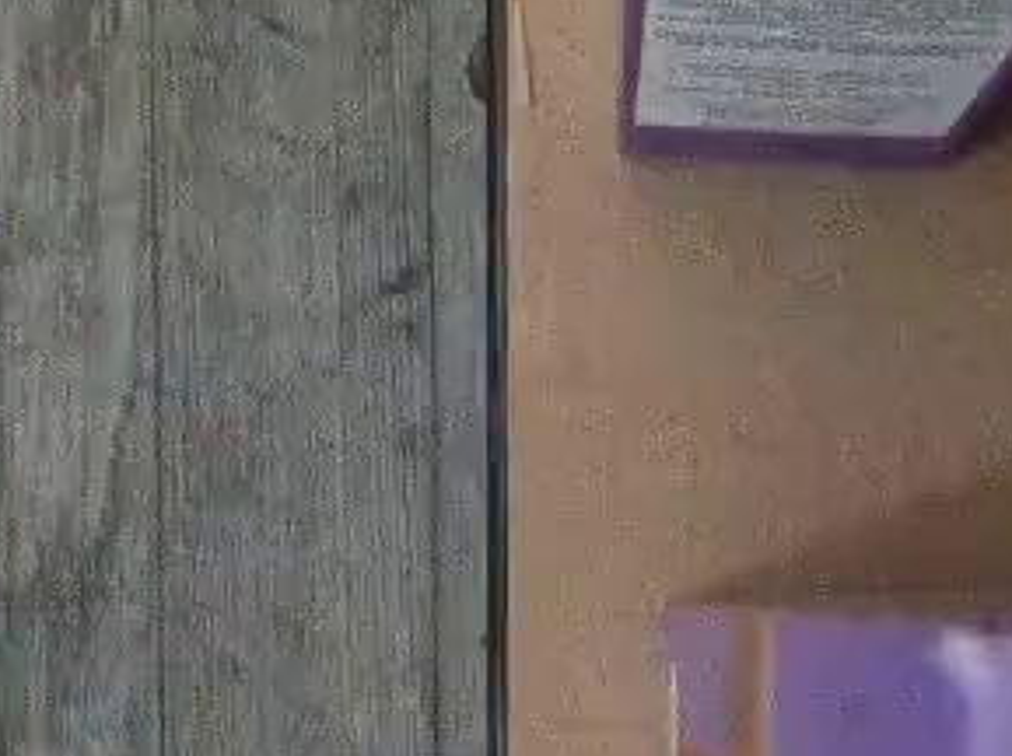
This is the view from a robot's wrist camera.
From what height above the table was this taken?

The camera is at 0.302 m.

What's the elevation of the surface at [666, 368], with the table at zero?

Its height is 0.000 m.

